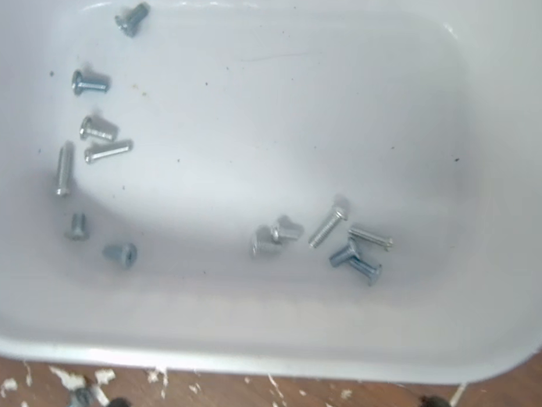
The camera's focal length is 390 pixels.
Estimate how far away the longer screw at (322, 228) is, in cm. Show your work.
Actual span ≈ 2.4 cm
Opposite edges: (309, 243), (343, 208)
Apparent span = √((343 − 309)² + (243 − 208)²) = 49 px
Depth = focal length × actual span ÷ apparent span = 390 × 2.4 ÷ 49 = 19.1 cm
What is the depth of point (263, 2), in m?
0.19
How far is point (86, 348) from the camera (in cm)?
13.9
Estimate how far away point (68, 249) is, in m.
0.20
